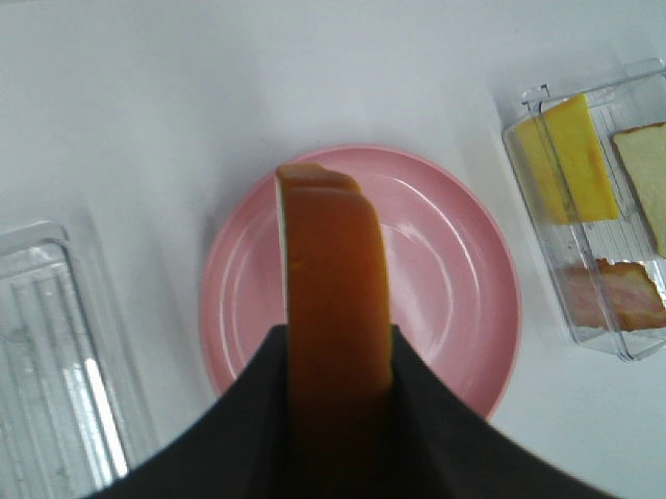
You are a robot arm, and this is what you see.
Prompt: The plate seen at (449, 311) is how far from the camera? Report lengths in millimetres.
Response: ~355 mm

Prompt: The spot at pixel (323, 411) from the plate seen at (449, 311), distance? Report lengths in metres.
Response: ~0.283 m

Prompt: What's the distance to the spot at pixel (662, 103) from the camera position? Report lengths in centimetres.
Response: ~41.2 cm

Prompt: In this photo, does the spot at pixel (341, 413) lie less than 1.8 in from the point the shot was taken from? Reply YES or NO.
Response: NO

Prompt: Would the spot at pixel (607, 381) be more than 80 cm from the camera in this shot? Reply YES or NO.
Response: NO

